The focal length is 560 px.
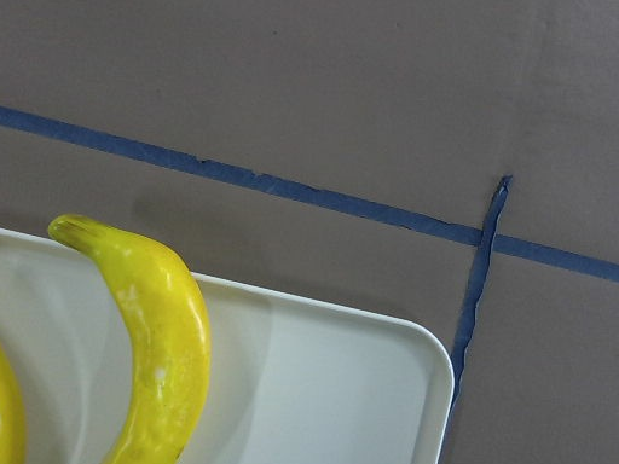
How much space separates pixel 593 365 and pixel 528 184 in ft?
0.366

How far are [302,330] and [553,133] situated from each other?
182 millimetres

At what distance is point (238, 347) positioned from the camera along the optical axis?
30.7cm

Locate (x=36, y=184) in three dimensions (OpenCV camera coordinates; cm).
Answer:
(-14.6, -2.6, 30.5)

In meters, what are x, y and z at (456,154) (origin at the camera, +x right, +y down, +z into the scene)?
(0.083, -0.044, 0.318)

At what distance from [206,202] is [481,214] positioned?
0.155 meters

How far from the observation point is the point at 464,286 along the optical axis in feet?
1.039

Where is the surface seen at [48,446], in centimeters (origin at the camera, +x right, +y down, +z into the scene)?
(-14.0, 11.6, 30.3)

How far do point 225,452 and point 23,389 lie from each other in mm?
113

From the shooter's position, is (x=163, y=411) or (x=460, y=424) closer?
(x=163, y=411)

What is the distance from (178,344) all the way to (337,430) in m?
0.104

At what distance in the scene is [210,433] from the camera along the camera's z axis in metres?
0.306

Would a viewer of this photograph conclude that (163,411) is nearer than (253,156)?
Yes

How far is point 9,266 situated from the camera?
11.89 inches

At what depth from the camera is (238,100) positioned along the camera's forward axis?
12.27 inches

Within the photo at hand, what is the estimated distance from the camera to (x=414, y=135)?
317 millimetres

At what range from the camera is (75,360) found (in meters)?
0.304

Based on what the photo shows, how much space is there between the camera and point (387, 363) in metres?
0.311

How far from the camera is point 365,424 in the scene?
12.18 inches

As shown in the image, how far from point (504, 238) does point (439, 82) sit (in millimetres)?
96
